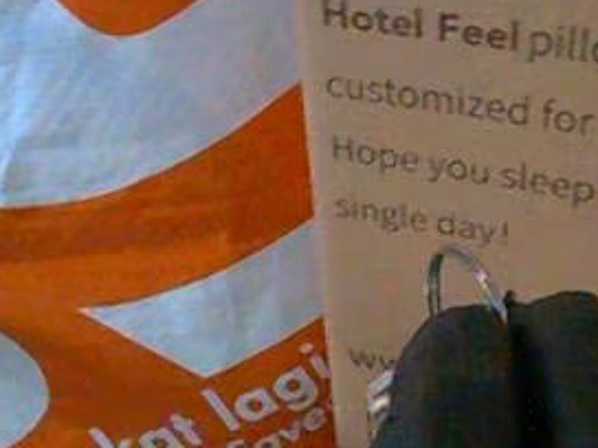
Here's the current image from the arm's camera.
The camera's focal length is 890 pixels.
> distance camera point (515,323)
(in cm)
9.0 cm
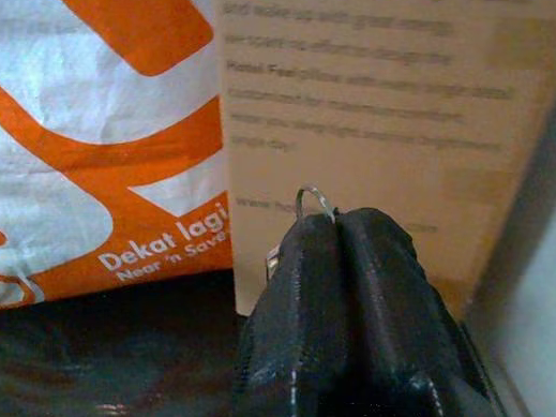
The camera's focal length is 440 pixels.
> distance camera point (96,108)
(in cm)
24.7 cm
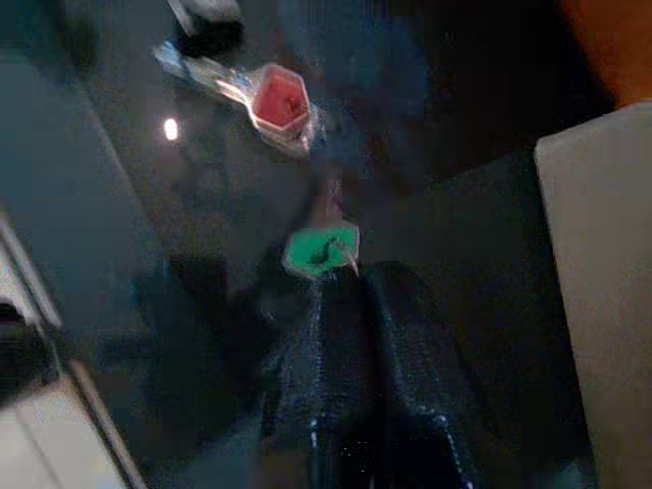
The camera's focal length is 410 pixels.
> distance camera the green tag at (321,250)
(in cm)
11.0 cm
